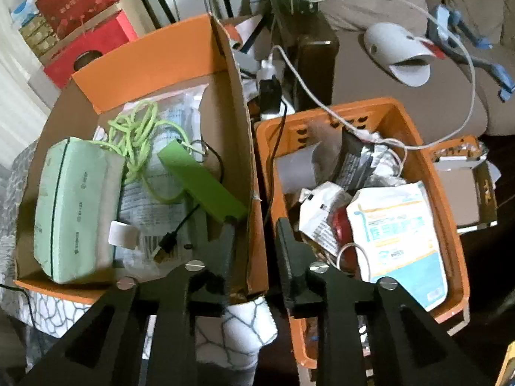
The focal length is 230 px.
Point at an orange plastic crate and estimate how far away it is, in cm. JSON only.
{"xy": [446, 214], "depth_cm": 21.9}
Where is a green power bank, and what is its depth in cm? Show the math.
Pixel: (201, 183)
Opposite edges: (190, 196), (212, 174)
Size in the image = sqrt((212 - 190)^2 + (196 - 174)^2) = 31 px
Real size ≈ 2.7 cm
Depth = focal length * real size / size in the image = 230 * 2.7 / 31 = 20.0 cm
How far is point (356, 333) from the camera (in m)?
0.048
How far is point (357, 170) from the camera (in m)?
0.263
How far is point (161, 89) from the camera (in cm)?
31.7
